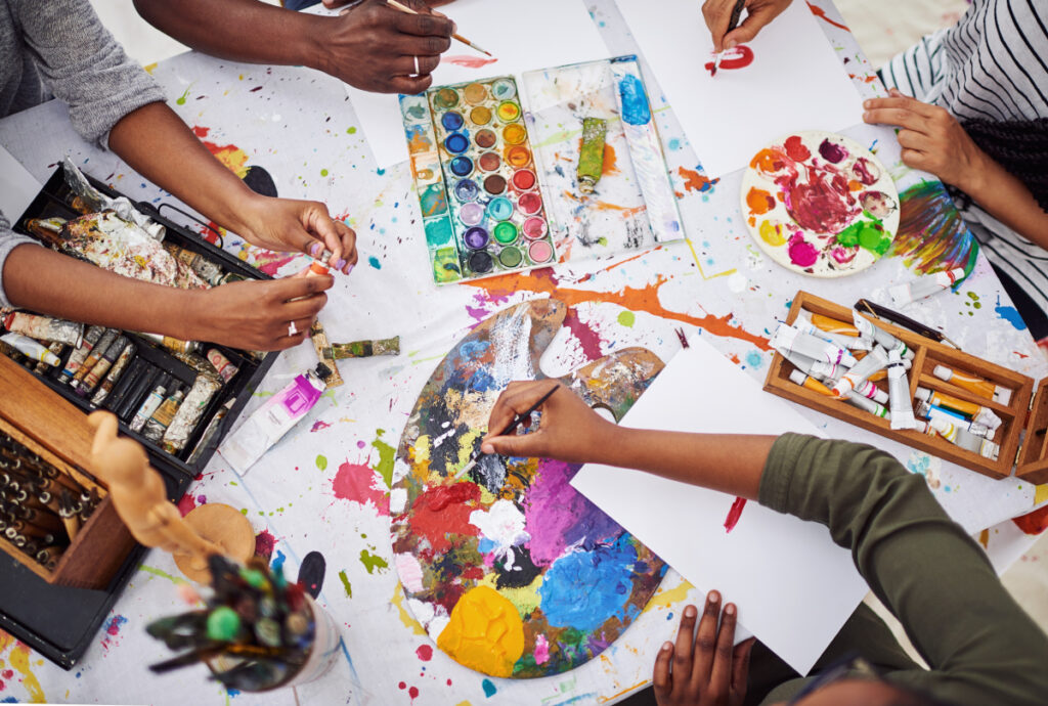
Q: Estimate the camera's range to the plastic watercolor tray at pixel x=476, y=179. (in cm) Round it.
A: About 75 cm.
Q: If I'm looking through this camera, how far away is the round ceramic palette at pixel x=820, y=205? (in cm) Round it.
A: About 73 cm.
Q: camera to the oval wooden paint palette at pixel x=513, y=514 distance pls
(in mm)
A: About 675 mm.
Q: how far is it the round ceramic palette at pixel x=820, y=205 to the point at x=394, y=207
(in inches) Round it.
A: About 17 in.
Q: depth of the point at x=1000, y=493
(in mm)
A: About 685 mm.
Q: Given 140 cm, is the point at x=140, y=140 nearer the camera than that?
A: Yep.
